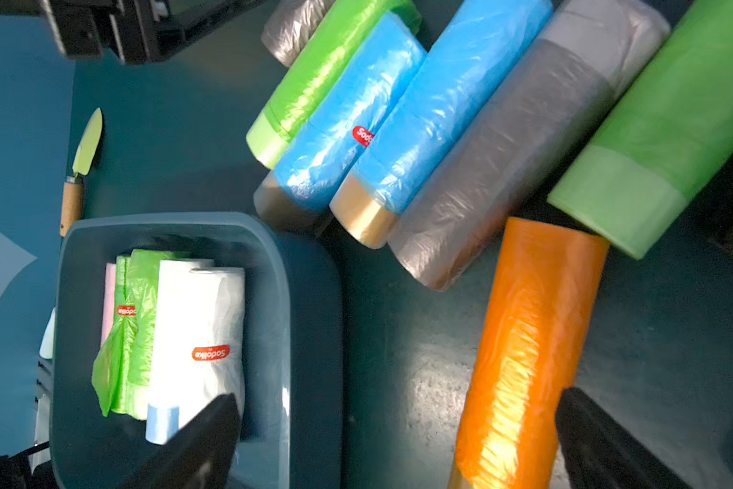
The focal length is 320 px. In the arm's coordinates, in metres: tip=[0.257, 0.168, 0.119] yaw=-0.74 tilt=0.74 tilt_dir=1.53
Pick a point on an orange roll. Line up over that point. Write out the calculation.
Orange roll: pixel (526, 359)
Where the gripper would land: (473, 356)
Gap right in the image ≈ 0.026 m
Gap up in the image ≈ 0.004 m
Image right, in the arm's axes = (cos(yaw), sin(yaw)) = (cos(-0.74), sin(-0.74)) = (0.738, -0.674)
Image up, in the arm's axes = (-sin(yaw), cos(yaw)) = (0.674, 0.738)
Move = gap right · image right + gap up · image up = 0.026 · (0.738, -0.674) + 0.004 · (0.674, 0.738) = (0.022, -0.015) m
New position = tip + move = (0.257, 0.168) + (0.022, -0.015) = (0.279, 0.153) m
Distance to move = √(0.022² + (-0.015)²) = 0.027 m
Already lined up (within 0.02 m)? 0.027 ≥ 0.02, so no
